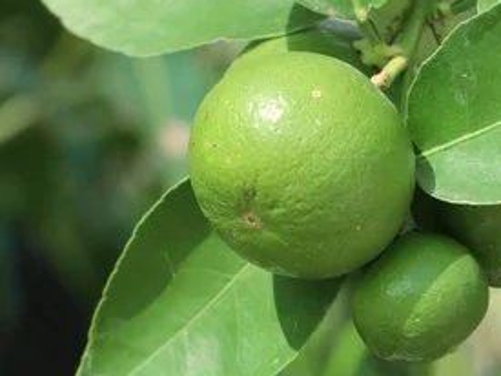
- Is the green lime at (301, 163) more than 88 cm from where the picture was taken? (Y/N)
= N
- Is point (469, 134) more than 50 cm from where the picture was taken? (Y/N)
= N
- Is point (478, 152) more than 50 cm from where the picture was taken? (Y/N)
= N
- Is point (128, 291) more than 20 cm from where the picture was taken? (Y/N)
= Y
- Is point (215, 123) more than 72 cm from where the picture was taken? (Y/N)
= N
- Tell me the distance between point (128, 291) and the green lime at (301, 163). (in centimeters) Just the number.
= 5.9
